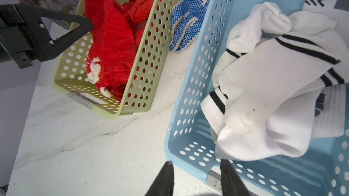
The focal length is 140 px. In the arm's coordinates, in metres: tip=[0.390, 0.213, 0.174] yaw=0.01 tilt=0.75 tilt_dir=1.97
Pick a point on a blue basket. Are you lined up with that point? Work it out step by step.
Blue basket: pixel (186, 156)
Where the gripper would land if lowered vertically: (221, 145)
Gap right in the picture ~ -0.042 m
Gap up in the picture ~ -0.014 m
Picture right, in the arm's axes = (cos(yaw), sin(yaw)) = (cos(0.01), sin(0.01)) = (1.000, 0.010)
Picture up, in the arm's axes = (-sin(yaw), cos(yaw)) = (-0.010, 1.000)
Move = gap right * picture right + gap up * picture up = -0.042 * (1.000, 0.010) + (-0.014) * (-0.010, 1.000) = (-0.042, -0.014) m
New position = tip + move = (0.390, 0.213) + (-0.042, -0.014) = (0.348, 0.199) m
Length of the move = sqrt((-0.042)**2 + (-0.014)**2) = 0.044 m
Lined up (within 0.02 m)? 0.044 >= 0.02, so no
